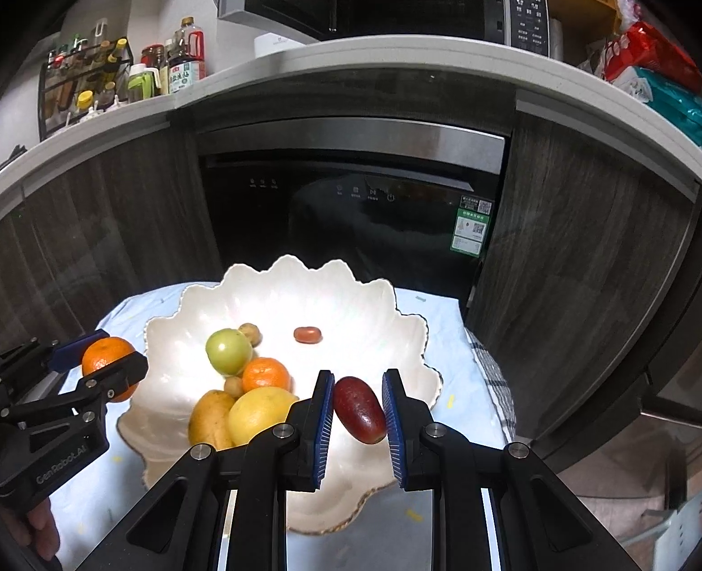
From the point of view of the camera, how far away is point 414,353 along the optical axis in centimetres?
22.5

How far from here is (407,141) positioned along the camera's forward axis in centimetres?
32.3

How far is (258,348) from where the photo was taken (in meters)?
0.290

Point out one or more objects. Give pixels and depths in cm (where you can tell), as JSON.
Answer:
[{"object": "green fruit", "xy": [228, 350], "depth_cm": 23.7}, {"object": "dark red oblong fruit", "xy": [359, 410], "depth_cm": 10.6}, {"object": "mango-like fruit", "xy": [210, 418], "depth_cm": 18.4}, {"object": "yellow fruit", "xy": [259, 413], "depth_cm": 16.9}, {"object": "small red fruit", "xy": [307, 334], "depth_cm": 29.0}, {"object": "small brown fruit", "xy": [250, 333]}]

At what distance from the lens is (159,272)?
53.8 centimetres

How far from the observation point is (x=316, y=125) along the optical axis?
0.363 m

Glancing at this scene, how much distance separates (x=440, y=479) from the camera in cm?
5.5

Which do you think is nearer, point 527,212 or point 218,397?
point 218,397

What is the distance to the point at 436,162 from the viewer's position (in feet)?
1.068

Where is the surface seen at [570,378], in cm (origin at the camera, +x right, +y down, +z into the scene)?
(42.0, 16.8, 38.3)

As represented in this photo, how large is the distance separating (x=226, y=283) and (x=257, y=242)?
290 mm

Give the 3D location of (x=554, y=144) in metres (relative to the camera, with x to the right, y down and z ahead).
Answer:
(0.240, -0.175, 0.233)

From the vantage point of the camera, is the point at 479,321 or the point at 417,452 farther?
the point at 479,321

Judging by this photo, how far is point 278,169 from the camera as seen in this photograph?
43.9 cm

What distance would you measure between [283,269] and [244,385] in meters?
0.143

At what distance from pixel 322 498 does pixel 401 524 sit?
6.7 centimetres

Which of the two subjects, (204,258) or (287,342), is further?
(204,258)

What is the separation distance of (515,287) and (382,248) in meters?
0.218
